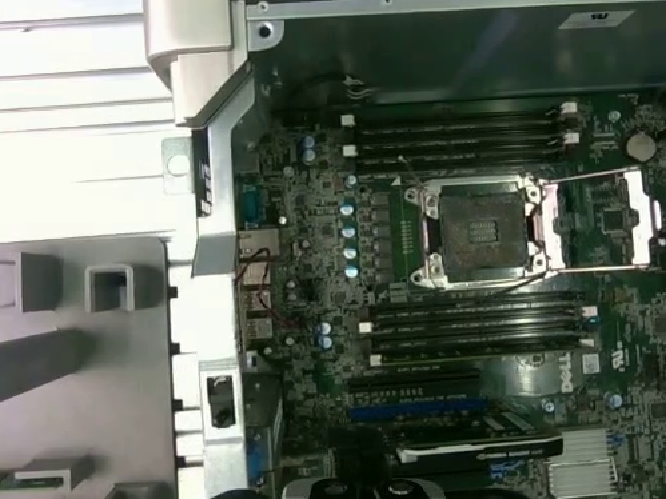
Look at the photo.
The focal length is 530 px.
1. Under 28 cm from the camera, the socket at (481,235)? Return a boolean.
False
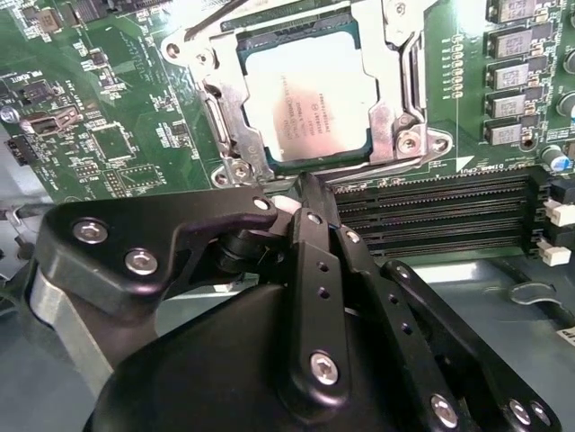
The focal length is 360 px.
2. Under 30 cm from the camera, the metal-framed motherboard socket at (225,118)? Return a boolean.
True
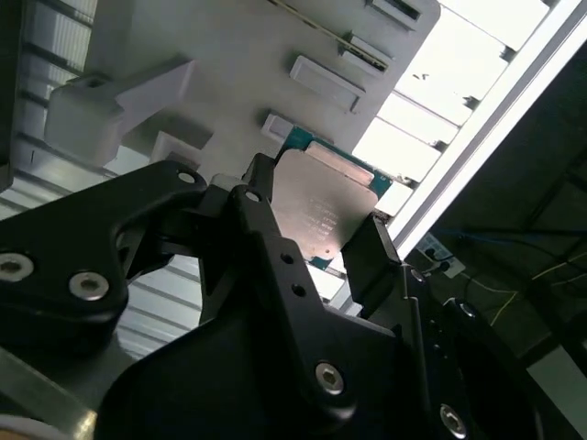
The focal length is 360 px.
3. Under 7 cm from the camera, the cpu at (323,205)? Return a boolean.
False
